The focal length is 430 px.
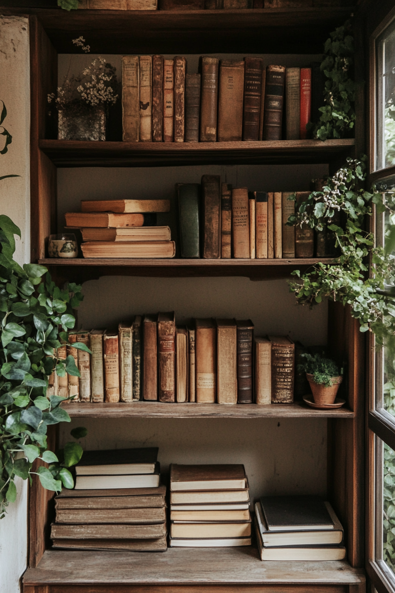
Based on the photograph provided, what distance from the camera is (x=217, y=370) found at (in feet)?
4.87

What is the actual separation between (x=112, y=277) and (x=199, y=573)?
1.07 metres

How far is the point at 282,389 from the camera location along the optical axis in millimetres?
1482

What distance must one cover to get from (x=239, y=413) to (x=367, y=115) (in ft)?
3.37

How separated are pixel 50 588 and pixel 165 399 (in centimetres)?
71

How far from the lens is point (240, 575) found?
1.37 meters

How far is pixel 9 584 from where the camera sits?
131 centimetres

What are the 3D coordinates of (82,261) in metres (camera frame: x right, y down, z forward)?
(-0.37, -0.11, 1.37)

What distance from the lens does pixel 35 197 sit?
141 cm

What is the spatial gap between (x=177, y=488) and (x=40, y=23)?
163 cm

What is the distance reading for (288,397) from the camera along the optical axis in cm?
149

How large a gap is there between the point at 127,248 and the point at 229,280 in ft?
1.48

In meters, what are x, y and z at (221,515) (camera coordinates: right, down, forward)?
(0.08, 0.77, 1.50)

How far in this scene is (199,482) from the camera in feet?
4.97

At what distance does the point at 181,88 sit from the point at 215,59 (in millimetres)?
146

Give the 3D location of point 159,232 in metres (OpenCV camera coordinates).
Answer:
(-0.13, -0.21, 1.43)

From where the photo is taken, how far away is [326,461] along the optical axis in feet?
5.58

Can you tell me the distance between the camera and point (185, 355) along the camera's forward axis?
1.49 m
